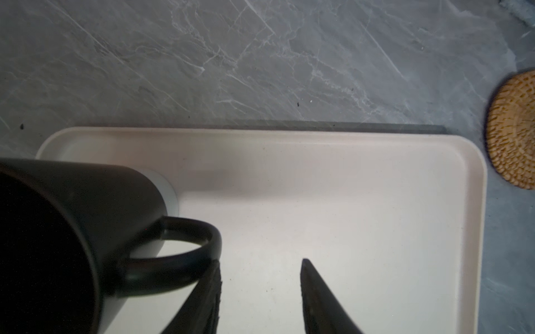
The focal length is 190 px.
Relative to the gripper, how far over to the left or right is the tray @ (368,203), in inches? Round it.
It's 4 inches right.

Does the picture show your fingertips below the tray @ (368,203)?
Yes.

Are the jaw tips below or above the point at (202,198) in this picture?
The jaw tips appear below the point at (202,198) in the picture.

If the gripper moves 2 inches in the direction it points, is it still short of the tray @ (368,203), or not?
Yes

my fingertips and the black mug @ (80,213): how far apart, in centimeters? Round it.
Roughly 8 centimeters.

